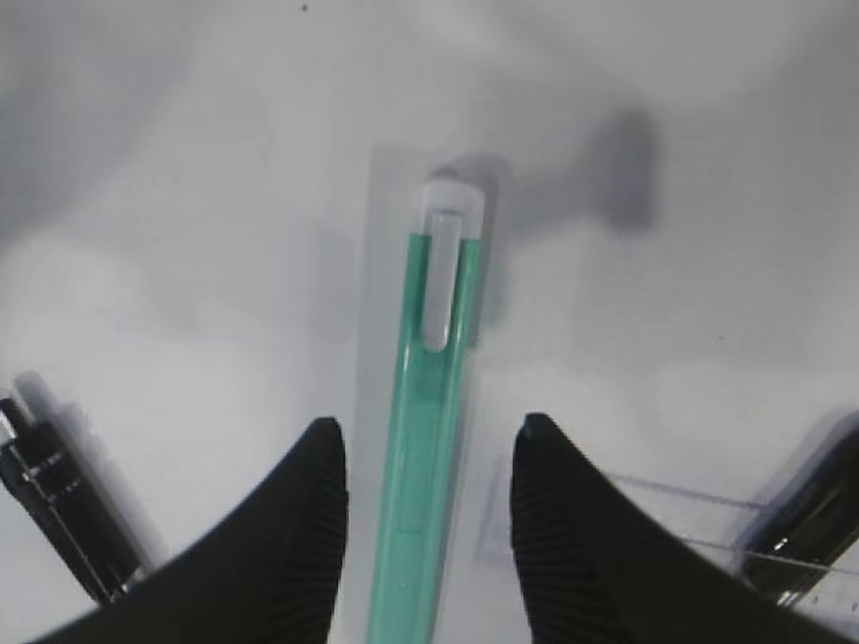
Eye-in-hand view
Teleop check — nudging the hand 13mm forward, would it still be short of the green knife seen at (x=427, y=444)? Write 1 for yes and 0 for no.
1
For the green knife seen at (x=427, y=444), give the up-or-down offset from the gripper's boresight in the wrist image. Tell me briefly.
A correction of 21mm down.
